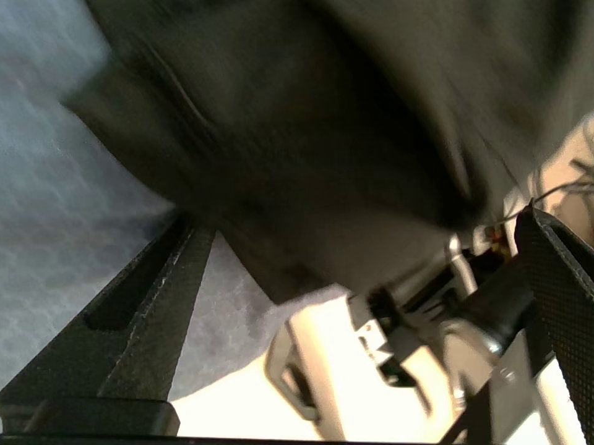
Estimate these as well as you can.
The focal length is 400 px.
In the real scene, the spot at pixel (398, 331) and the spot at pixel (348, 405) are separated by 148 mm, point to point.
